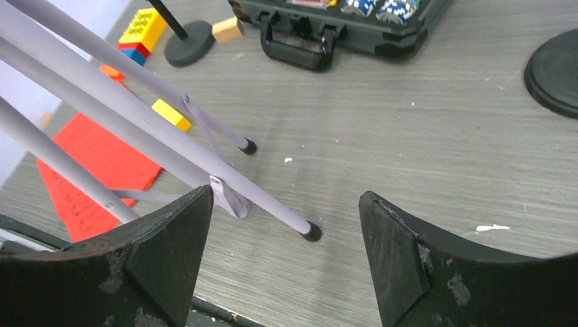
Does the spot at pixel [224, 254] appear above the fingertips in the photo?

no

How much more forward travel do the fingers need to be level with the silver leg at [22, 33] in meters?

~0.042 m

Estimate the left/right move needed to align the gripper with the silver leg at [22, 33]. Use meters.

0.113 m to the left

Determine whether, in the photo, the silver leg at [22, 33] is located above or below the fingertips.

above

